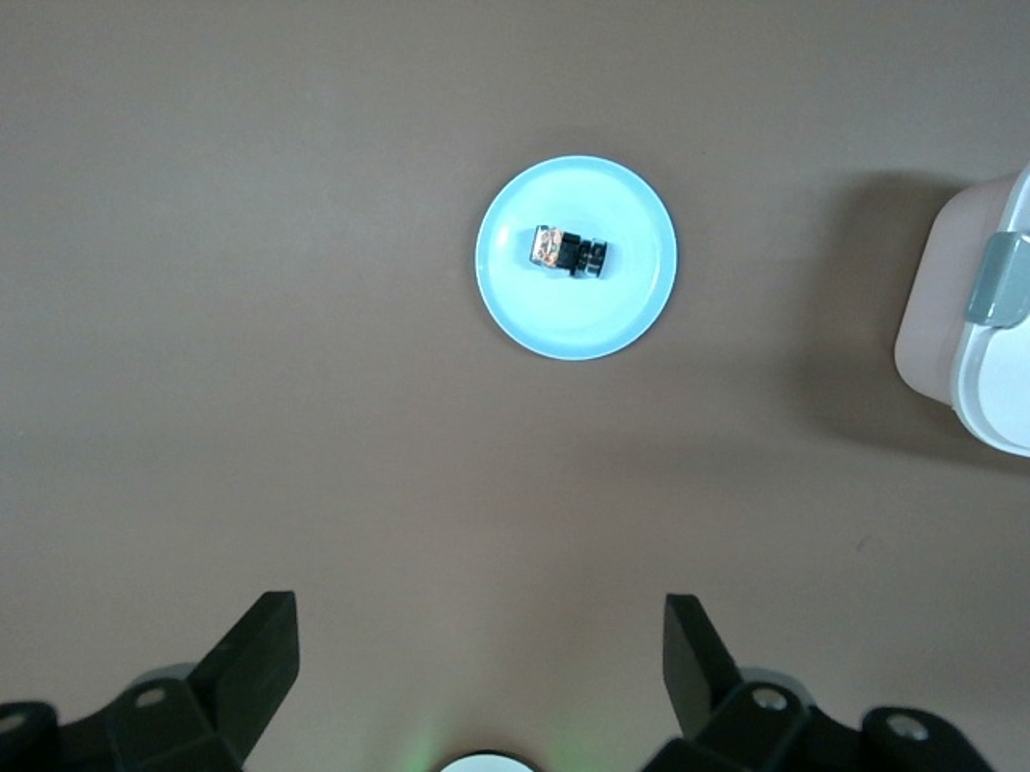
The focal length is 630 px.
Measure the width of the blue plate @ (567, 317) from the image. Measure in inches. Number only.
7.3
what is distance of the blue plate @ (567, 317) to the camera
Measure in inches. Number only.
23.6
